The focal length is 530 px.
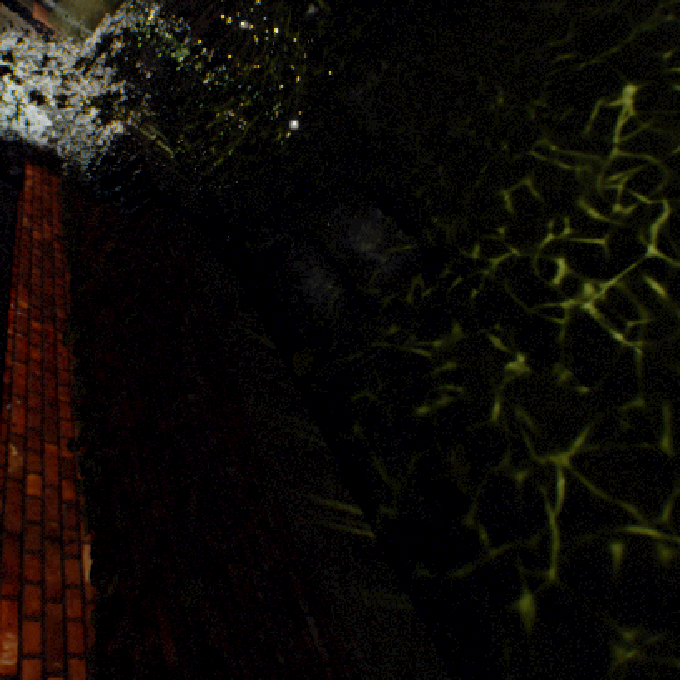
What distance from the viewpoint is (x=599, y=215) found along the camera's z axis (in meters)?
6.28

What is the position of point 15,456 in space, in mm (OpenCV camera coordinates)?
(-1752, 608, 2924)

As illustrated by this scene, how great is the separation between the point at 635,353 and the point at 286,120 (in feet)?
28.7

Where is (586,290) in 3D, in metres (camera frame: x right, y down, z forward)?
(2.75, -0.60, 6.01)

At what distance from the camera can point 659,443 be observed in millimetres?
5003

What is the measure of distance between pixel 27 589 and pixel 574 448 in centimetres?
458

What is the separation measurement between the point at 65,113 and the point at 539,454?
8573 mm

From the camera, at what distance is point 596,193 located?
252 inches

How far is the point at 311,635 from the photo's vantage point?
145 inches

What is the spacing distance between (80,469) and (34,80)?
26.8 feet

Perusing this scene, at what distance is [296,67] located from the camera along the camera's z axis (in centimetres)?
1159

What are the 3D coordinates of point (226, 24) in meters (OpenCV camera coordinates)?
(-3.60, -10.08, 15.74)

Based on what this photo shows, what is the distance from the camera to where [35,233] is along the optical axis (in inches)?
188

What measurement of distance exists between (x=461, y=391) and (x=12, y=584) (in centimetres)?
466

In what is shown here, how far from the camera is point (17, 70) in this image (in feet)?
25.6

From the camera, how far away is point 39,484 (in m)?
2.91

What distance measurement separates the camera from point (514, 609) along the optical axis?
15.7ft
